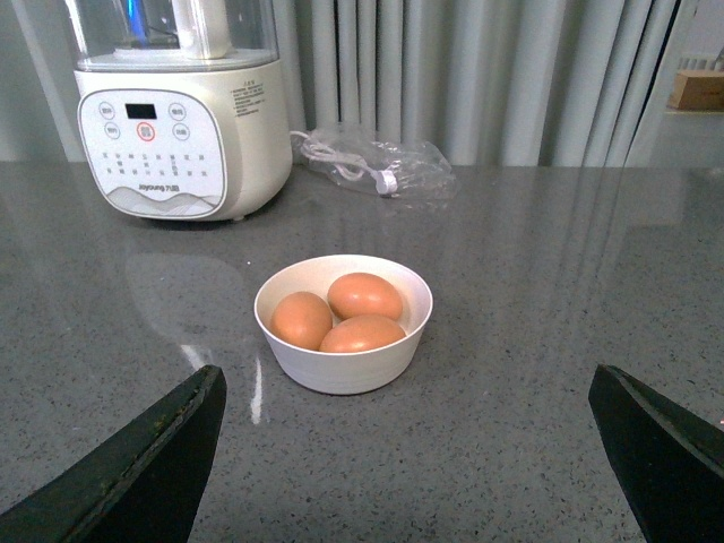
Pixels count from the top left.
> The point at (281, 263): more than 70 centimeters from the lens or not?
nope
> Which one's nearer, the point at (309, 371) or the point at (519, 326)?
Of the point at (309, 371) and the point at (519, 326), the one in front from the camera's view is the point at (309, 371).
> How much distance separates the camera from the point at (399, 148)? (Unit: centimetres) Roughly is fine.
The picture puts the point at (399, 148) at a depth of 58 centimeters.
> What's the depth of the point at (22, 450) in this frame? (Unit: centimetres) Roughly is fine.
The point at (22, 450) appears at a camera distance of 25 centimeters.
